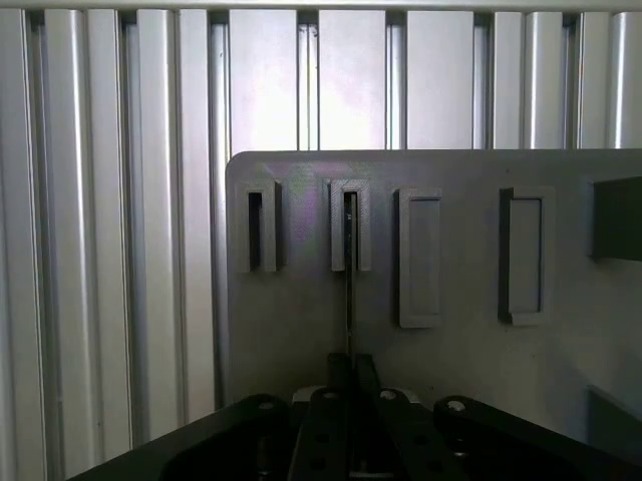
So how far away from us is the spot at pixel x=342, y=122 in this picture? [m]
~0.18 metres
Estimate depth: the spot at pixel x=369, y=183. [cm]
~17 centimetres
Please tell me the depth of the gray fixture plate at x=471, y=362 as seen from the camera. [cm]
~18 centimetres
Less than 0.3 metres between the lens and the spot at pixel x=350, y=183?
yes
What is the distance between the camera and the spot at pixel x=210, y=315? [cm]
~18 centimetres
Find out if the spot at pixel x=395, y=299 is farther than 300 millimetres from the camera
no
